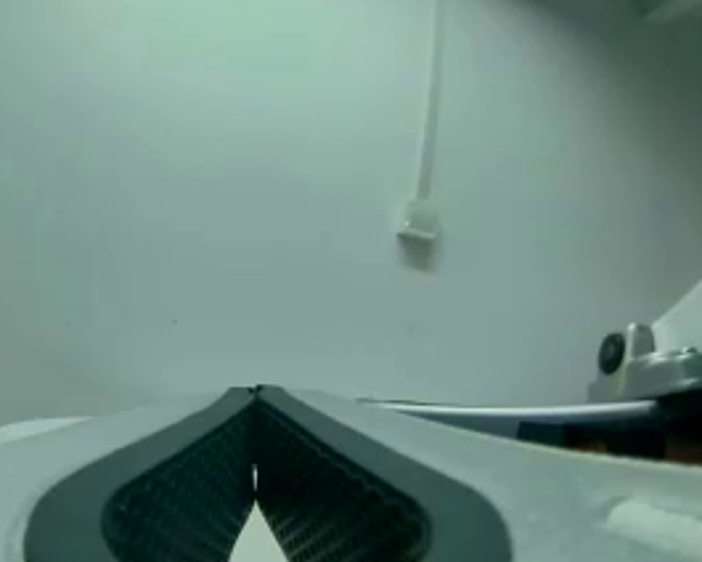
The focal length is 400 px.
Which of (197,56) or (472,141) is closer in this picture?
(197,56)

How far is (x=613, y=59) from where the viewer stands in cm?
138.0

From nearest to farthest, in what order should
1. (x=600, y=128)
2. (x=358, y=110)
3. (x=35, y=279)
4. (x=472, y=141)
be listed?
(x=35, y=279) → (x=358, y=110) → (x=472, y=141) → (x=600, y=128)

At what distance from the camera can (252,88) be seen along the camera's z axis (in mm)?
945

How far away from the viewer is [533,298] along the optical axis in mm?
1260

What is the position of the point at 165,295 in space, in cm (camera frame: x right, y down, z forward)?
(-44.7, 4.8, 91.5)

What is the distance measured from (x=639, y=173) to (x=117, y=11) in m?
1.914

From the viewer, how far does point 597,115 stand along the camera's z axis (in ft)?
4.398

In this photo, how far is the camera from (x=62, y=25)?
0.759 meters

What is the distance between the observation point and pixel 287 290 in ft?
3.316

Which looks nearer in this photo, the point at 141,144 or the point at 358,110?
the point at 141,144

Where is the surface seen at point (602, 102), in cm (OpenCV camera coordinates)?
(98.9, -62.6, 135.2)

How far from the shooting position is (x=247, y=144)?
95.2 cm

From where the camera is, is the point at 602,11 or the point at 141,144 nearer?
the point at 141,144

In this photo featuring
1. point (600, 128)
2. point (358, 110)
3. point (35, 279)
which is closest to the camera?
point (35, 279)

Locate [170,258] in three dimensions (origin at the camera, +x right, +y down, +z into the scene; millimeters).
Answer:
(-437, -45, 912)

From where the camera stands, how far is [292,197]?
3.274 ft

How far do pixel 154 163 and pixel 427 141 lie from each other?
76.0cm

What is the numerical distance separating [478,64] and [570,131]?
1.381ft

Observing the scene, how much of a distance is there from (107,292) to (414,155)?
0.901 metres

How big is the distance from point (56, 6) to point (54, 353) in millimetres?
970

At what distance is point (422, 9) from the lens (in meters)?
1.093

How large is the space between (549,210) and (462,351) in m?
0.535
